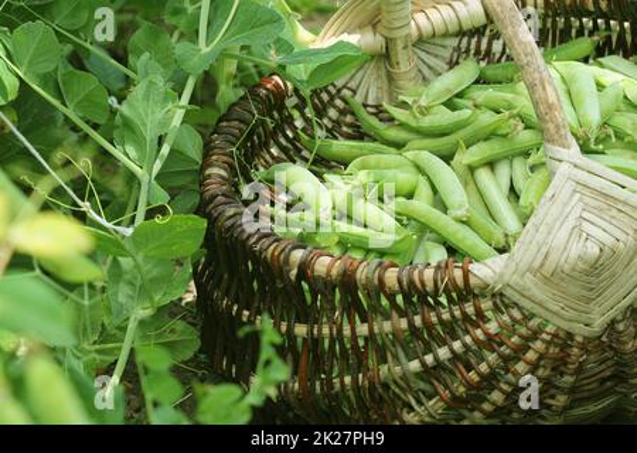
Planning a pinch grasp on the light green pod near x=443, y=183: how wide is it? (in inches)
0.6 in.
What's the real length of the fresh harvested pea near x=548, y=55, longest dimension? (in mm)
84 mm.
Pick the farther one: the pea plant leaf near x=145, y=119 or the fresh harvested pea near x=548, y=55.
The fresh harvested pea.
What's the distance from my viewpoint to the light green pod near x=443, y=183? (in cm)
106.6 cm.
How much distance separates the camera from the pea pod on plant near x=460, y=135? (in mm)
1101 mm.
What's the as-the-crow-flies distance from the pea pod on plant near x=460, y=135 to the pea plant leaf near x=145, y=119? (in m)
0.220 m.
